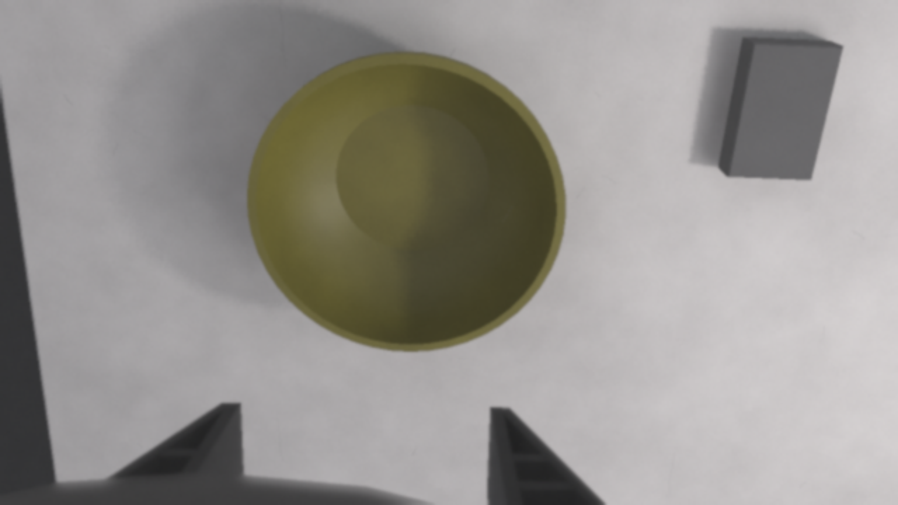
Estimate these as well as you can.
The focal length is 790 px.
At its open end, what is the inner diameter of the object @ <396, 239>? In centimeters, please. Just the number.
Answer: 11.8
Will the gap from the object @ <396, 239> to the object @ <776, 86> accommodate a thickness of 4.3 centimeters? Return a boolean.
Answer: True
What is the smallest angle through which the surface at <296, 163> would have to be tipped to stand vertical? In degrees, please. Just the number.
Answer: 41
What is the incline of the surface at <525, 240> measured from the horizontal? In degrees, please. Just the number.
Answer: 58
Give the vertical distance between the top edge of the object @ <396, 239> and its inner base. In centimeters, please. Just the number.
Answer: 4.1
